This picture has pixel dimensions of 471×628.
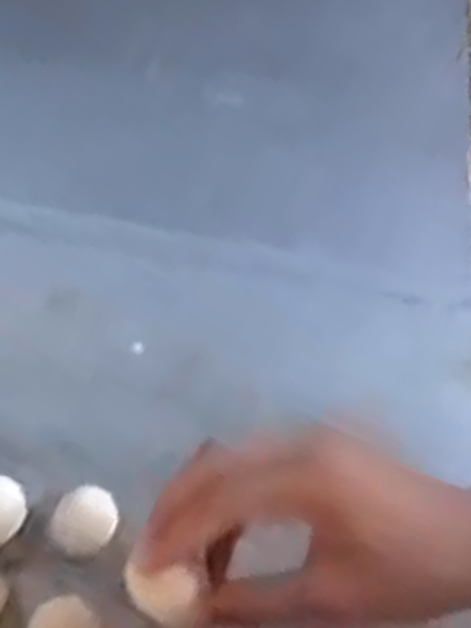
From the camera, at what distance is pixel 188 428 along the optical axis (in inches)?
26.30

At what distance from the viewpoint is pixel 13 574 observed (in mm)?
612

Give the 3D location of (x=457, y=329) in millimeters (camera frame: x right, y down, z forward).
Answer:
(140, 9, 684)

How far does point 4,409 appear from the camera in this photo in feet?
2.154

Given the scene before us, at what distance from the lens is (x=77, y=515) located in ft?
1.952

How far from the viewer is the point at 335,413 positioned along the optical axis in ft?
2.163

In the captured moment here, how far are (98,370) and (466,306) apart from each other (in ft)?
0.775

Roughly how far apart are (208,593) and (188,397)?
0.214 m

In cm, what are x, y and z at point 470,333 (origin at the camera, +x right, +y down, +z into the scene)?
(14.7, 1.2, 68.2)

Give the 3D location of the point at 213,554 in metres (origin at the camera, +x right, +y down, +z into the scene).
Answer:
(-0.010, 0.103, 0.470)

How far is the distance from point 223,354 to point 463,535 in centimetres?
25.6

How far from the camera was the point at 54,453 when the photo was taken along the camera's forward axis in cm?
65.4

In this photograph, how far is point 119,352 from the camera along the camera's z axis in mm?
675

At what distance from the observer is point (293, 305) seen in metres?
0.692

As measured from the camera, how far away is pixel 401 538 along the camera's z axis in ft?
1.458

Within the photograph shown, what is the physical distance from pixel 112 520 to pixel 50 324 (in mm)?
145

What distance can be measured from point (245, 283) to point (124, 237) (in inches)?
3.44
